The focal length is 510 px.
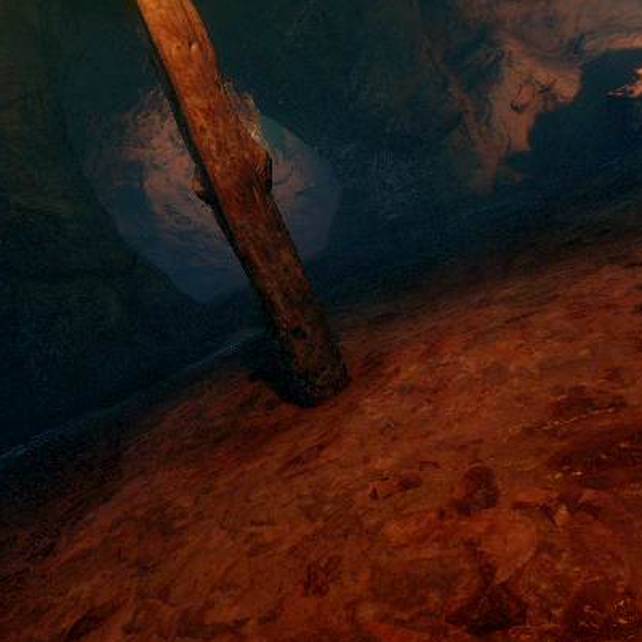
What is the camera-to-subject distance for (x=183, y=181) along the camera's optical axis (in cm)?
1489

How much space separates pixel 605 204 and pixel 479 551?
3990 millimetres

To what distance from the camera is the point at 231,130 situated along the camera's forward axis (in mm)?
2532

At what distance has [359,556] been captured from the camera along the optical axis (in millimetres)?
1489

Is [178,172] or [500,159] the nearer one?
[500,159]

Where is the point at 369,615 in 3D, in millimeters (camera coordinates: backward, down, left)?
(-1291, 682, -112)

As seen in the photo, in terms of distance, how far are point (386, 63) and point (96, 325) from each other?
6.13 meters

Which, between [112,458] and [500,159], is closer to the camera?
[112,458]

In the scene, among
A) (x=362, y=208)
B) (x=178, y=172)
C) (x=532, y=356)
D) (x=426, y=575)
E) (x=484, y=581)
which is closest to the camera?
(x=484, y=581)

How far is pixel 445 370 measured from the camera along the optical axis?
232 cm

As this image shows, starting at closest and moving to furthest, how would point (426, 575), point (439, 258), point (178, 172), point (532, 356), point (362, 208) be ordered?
1. point (426, 575)
2. point (532, 356)
3. point (439, 258)
4. point (362, 208)
5. point (178, 172)

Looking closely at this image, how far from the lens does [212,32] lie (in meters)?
9.13

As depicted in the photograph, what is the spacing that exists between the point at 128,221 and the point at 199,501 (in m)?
13.6

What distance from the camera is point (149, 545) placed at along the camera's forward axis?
6.99 feet

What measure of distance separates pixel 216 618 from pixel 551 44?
12.2 meters

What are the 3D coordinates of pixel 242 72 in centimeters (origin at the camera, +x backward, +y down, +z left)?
(-1033, -529, 167)

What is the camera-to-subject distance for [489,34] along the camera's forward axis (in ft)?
29.3

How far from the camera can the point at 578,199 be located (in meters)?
5.22

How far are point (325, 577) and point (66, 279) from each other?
214 inches

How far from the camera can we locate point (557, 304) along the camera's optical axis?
2639mm

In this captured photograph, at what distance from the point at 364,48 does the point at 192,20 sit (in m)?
6.41

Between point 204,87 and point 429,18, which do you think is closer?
point 204,87

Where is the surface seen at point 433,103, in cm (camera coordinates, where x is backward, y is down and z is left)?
(-837, -373, -190)
